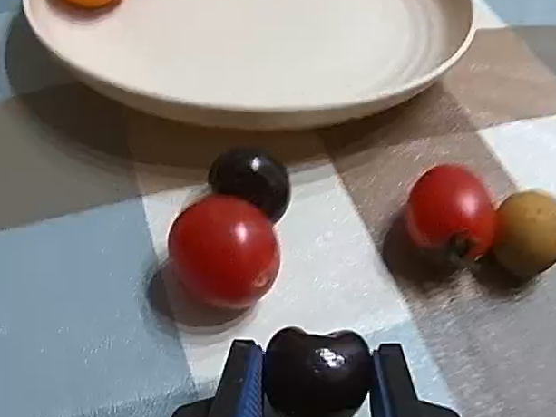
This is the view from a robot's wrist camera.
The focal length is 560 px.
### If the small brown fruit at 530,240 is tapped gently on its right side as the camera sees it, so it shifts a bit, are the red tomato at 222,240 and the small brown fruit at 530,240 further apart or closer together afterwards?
closer together

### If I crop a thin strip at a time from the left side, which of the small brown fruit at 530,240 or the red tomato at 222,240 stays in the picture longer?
the small brown fruit

